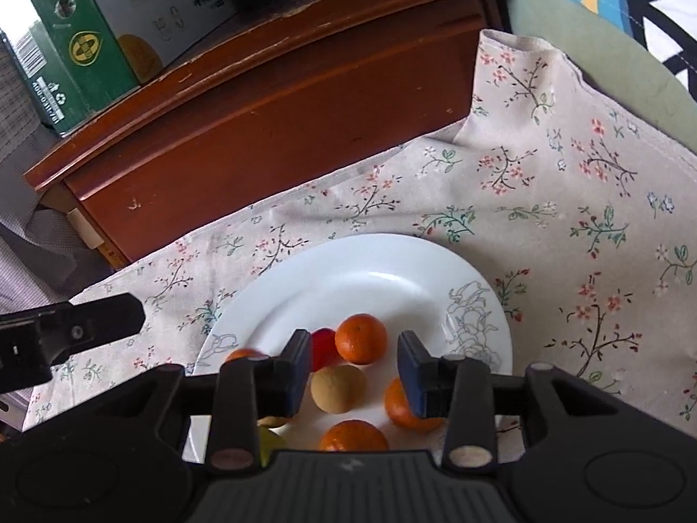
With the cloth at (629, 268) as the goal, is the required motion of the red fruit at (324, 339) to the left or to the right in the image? right
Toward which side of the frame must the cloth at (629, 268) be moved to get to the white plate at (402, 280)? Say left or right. left
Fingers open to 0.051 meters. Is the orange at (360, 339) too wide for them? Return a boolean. false
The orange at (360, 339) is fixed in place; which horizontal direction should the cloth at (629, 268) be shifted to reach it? left
